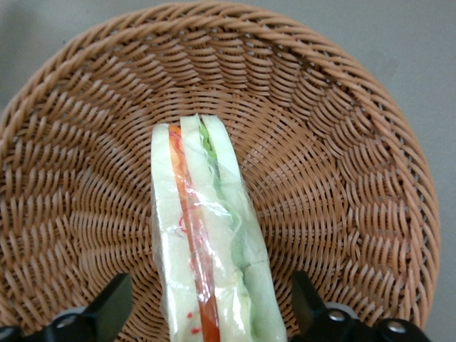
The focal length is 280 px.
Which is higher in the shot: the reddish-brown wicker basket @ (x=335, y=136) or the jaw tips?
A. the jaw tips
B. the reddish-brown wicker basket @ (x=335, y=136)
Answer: B. the reddish-brown wicker basket @ (x=335, y=136)
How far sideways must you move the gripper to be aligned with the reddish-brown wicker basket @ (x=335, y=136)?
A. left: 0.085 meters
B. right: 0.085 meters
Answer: B. right: 0.085 meters
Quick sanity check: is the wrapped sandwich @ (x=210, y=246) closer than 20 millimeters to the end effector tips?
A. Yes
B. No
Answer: B. No
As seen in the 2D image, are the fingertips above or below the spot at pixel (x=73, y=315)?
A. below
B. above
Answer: B. above
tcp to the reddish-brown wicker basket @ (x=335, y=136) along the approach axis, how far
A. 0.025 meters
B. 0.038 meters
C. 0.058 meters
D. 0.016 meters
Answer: B. 0.038 meters
